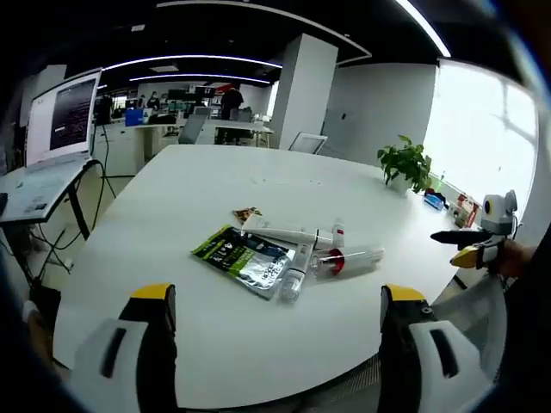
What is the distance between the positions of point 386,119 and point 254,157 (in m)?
2.599

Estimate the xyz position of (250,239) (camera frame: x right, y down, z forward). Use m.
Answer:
(-0.056, 0.066, 0.355)

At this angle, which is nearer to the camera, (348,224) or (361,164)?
(348,224)

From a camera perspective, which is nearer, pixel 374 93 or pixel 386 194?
pixel 386 194

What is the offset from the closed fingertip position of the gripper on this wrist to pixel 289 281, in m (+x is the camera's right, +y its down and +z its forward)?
(0.018, 0.062, 0.131)

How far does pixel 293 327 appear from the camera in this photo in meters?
0.210

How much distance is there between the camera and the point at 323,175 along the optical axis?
84.2cm

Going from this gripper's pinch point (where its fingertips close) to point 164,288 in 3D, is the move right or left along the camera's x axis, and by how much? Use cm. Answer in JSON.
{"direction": "left", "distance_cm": 6.3}

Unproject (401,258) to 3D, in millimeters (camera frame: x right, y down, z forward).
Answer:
(316, 134, 378)

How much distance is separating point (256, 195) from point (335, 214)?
0.241 metres

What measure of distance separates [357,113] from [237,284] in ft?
11.528

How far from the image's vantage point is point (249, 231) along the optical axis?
0.377 meters

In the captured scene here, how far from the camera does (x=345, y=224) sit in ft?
1.591

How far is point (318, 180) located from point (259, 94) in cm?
614.6

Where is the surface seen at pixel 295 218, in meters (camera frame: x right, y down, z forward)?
(0.042, 0.032, 0.460)

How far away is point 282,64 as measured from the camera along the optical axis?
2.602 meters

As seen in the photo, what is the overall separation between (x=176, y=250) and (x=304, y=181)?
55.6cm

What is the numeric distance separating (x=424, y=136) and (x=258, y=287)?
2.769m

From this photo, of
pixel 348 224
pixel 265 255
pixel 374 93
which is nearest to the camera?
pixel 265 255

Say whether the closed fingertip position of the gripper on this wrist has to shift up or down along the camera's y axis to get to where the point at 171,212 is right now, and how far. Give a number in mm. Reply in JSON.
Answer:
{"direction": "up", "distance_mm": 35}

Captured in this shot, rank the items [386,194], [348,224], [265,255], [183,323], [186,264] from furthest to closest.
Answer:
[386,194] > [348,224] > [265,255] > [186,264] > [183,323]

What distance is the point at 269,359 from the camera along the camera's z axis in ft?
0.537

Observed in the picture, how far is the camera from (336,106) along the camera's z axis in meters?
3.302

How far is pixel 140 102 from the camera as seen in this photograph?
380.7 cm

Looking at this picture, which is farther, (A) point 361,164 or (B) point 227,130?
(B) point 227,130

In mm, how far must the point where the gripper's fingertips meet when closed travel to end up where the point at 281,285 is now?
168

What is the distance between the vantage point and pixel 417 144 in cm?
190.8
